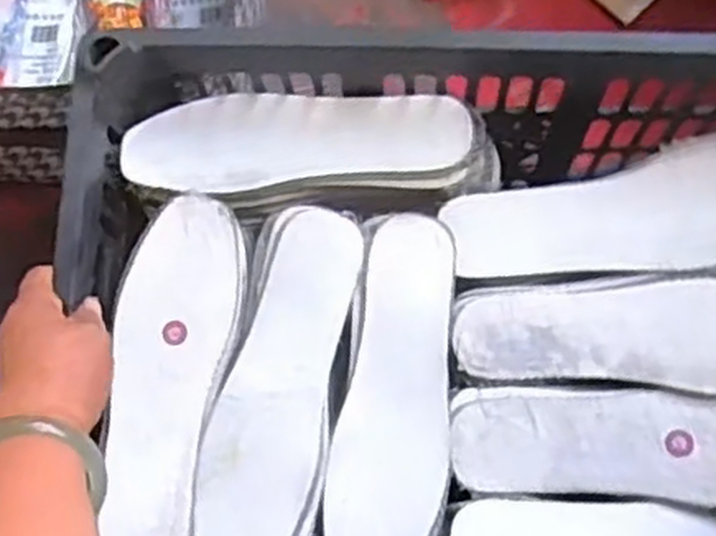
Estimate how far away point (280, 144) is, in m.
0.589
